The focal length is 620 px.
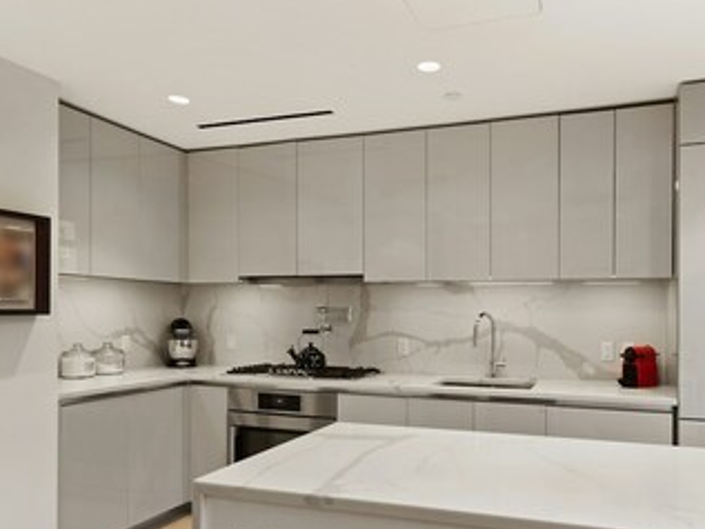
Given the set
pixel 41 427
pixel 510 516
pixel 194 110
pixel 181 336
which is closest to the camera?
pixel 510 516

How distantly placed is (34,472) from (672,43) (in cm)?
346

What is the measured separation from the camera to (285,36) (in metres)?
2.63

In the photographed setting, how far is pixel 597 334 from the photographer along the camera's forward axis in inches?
144

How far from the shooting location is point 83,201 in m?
3.70

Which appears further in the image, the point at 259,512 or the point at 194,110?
the point at 194,110

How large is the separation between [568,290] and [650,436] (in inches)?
44.1

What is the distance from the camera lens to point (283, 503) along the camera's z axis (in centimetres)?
151

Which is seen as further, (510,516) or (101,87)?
(101,87)

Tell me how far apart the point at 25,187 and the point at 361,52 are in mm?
1680

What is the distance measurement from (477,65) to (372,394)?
186cm

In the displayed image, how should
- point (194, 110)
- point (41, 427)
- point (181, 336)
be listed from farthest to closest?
point (181, 336) > point (194, 110) > point (41, 427)

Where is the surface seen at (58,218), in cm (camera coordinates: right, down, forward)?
(-153, -23, 349)

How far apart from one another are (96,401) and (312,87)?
201 centimetres

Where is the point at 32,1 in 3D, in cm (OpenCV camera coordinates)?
(-114, -95, 242)

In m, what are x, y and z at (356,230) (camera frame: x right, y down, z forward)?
(0.05, -0.22, 3.99)

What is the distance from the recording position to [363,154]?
13.1ft

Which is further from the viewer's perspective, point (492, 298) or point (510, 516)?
point (492, 298)

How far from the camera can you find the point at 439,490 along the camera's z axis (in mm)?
1474

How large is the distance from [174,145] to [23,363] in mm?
1933

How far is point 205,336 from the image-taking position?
480 centimetres

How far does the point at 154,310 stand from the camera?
462 centimetres

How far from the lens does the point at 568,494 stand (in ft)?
4.63
